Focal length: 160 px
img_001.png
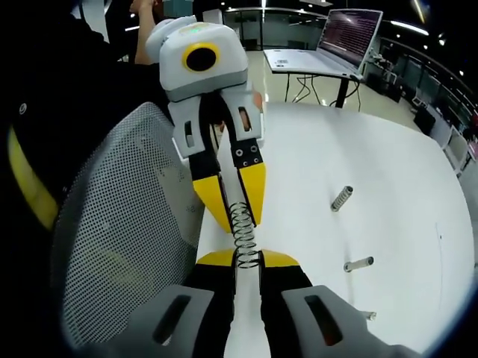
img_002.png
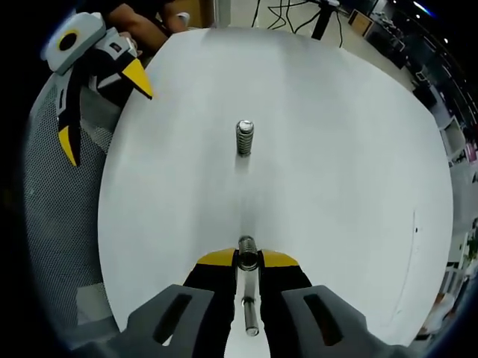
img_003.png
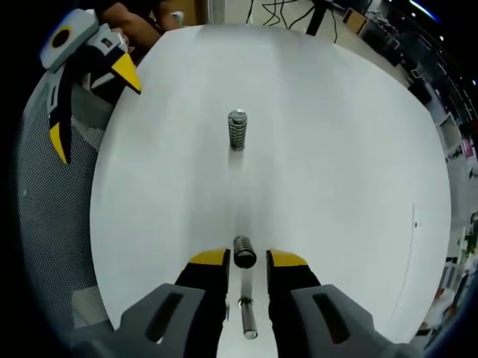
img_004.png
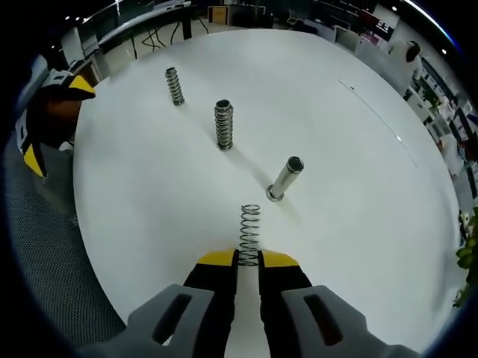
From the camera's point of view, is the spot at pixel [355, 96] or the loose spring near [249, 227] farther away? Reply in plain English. As for the loose spring near [249, 227] and the spot at pixel [355, 96], the farther away is the spot at pixel [355, 96].
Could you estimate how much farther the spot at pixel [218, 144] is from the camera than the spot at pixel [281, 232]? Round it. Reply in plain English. Compared with the spot at pixel [281, 232], the spot at pixel [218, 144] is farther from the lens by 3 cm.
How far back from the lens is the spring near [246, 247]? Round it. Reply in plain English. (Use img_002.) From where the picture was taken, the spring near [246, 247] is about 12 cm away.
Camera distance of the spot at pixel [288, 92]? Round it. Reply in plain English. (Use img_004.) Relative to the camera, the spot at pixel [288, 92] sits at a depth of 22 cm.
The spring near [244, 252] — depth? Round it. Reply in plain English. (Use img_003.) The estimated depth of the spring near [244, 252] from the camera is 10 cm.
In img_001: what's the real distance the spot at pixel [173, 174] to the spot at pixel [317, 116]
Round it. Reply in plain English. The 3D distance between the spot at pixel [173, 174] and the spot at pixel [317, 116] comes to 41 cm.
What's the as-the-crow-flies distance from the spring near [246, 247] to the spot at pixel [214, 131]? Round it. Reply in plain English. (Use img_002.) The distance of the spring near [246, 247] from the spot at pixel [214, 131] is about 14 cm.
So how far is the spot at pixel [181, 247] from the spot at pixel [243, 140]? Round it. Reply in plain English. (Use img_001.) The spot at pixel [243, 140] lies at a distance from the spot at pixel [181, 247] of about 19 cm.
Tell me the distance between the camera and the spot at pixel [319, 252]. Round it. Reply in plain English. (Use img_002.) The spot at pixel [319, 252] is at a depth of 16 cm.
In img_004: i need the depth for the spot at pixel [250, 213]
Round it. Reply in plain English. From where the picture was taken, the spot at pixel [250, 213] is about 14 cm away.
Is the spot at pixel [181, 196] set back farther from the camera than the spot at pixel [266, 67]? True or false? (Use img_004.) False
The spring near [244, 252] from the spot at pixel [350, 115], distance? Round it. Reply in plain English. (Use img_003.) In the real scene, the spring near [244, 252] and the spot at pixel [350, 115] are separated by 25 cm, point to point.
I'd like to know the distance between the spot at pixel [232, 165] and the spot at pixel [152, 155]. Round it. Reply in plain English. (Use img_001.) The estimated distance from the spot at pixel [152, 155] to the spot at pixel [232, 165] is 15 cm.
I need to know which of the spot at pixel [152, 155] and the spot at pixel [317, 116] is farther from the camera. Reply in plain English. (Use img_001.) Between the spot at pixel [317, 116] and the spot at pixel [152, 155], the one that lies farther from the camera is the spot at pixel [317, 116].
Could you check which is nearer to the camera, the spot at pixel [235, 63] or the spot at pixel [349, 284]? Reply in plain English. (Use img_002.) The spot at pixel [235, 63] and the spot at pixel [349, 284] differ in depth, and the closer of them is the spot at pixel [349, 284].
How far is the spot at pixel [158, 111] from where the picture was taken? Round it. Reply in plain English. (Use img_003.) The camera is separated from the spot at pixel [158, 111] by 18 cm.
